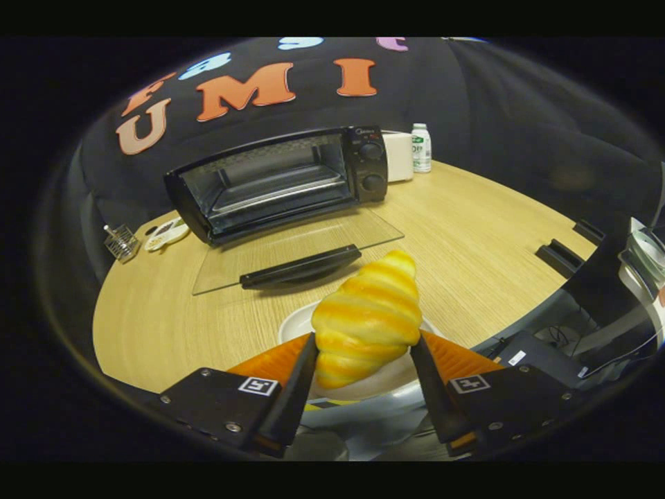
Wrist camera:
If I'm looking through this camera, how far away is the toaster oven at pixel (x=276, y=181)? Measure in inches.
About 18.3 in from the camera.
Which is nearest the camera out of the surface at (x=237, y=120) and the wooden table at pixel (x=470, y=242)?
The nearer one is the wooden table at pixel (x=470, y=242).
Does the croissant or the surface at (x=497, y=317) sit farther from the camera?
My answer is the surface at (x=497, y=317).
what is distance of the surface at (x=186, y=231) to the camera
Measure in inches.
The depth is 19.4 in.
